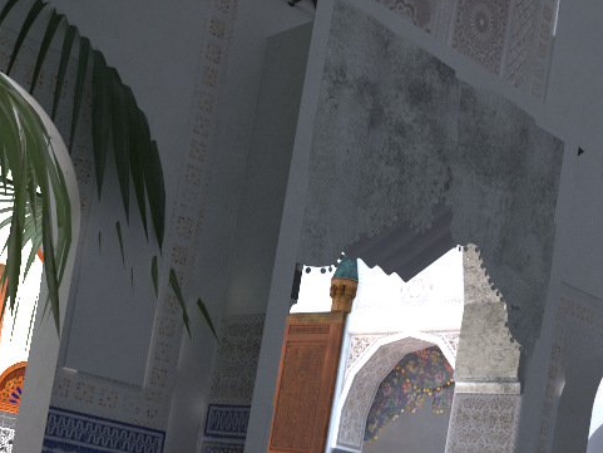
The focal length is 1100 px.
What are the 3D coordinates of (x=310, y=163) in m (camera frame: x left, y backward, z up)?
(-0.02, -3.09, 0.16)

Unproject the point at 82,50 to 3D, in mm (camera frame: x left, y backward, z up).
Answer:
(556, -2877, 436)

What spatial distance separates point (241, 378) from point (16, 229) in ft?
3.50

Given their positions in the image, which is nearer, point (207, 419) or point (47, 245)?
point (47, 245)

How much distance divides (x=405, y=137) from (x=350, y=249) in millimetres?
1295

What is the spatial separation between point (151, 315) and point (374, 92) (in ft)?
2.93

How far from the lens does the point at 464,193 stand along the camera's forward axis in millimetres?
3531

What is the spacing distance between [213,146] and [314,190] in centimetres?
34

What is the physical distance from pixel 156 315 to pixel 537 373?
1.39m

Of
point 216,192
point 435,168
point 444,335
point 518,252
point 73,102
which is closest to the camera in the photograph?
point 73,102

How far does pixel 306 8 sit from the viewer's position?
11.6 ft

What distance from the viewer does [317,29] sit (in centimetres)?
315

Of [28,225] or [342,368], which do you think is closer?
[28,225]

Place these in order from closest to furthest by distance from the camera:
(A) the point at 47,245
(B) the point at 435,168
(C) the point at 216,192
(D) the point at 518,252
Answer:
(A) the point at 47,245
(C) the point at 216,192
(B) the point at 435,168
(D) the point at 518,252

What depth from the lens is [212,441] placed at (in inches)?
121

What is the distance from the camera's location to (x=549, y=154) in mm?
3851

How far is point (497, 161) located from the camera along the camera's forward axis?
364 centimetres

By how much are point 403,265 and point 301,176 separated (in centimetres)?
176

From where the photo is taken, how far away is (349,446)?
24.6 ft

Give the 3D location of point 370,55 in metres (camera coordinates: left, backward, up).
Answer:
(-0.18, -3.27, 0.46)

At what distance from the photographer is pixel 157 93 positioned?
10.2ft

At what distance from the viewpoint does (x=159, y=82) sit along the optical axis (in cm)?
311

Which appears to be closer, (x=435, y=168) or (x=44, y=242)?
(x=44, y=242)
